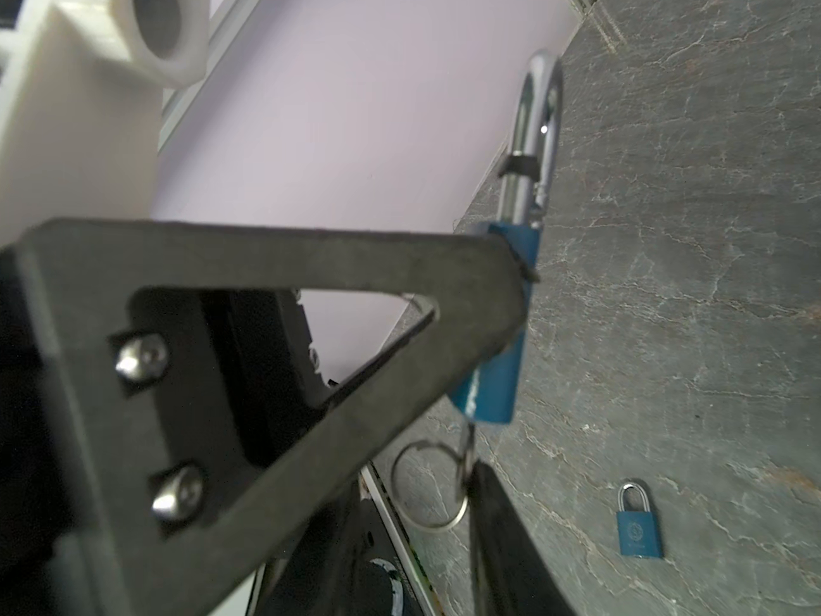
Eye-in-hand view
[request] Is the separation between the padlock at (636, 523) and the tool tip below 0.19 metres? (yes/no)
[reply] no
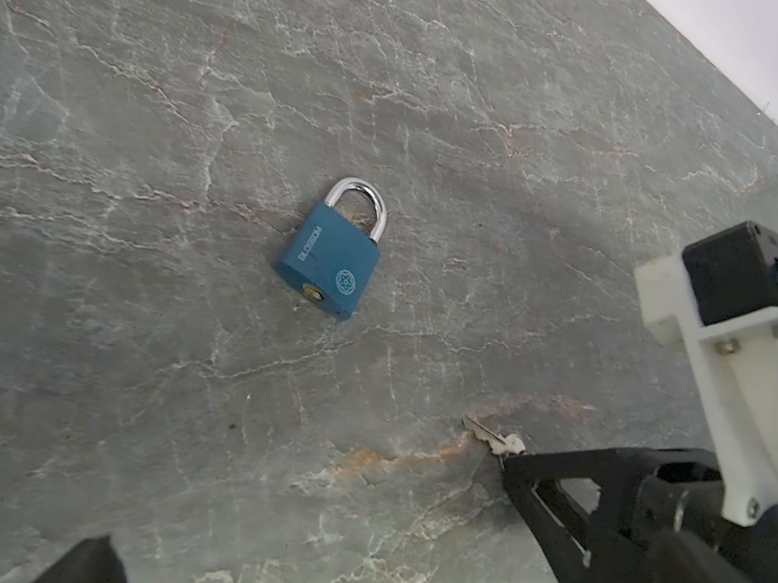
[request] Is the separation between the padlock at (325, 265) and the tool tip below 0.3 metres? (yes/no)
[reply] yes
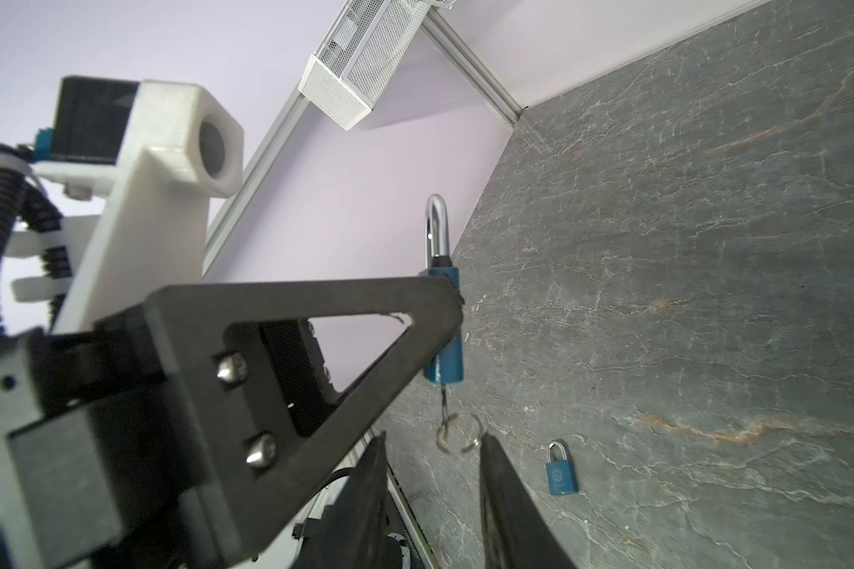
[request] Is the separation between the smaller padlock and the tool tip below 0.1 metres? (yes/no)
[reply] no
